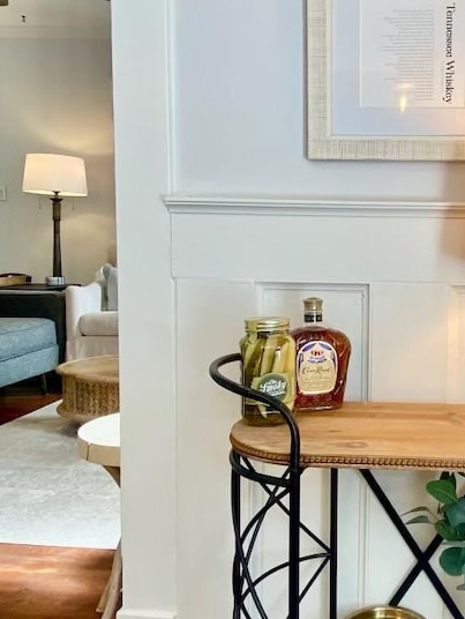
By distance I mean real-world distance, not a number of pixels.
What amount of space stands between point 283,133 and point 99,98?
369cm

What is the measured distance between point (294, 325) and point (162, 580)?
594 mm

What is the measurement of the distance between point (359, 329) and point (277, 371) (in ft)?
0.93

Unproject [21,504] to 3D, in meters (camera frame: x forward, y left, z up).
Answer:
(2.42, 0.80, -0.73)

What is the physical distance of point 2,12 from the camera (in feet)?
13.7

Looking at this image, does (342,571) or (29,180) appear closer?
(342,571)

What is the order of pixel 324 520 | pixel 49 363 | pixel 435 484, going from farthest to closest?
1. pixel 49 363
2. pixel 324 520
3. pixel 435 484

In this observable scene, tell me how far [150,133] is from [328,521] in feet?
2.83

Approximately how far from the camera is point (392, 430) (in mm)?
1022

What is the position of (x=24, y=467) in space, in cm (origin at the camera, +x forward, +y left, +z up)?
(279, 91, -69)

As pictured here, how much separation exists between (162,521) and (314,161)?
80cm

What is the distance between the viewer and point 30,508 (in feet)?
7.79

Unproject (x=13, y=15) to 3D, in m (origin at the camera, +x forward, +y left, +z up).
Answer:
(4.22, 1.56, 2.10)

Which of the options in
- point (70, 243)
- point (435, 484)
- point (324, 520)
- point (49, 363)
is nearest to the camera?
point (435, 484)

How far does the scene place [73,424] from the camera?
338cm

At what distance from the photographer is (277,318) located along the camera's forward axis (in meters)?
1.09

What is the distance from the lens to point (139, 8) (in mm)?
1155

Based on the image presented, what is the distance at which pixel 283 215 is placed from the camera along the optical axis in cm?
120

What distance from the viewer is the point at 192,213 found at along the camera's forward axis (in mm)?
1213

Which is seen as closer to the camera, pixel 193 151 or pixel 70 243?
pixel 193 151

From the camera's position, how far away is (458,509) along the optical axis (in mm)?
1060

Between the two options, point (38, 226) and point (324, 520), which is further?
point (38, 226)

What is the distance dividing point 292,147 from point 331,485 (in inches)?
26.4
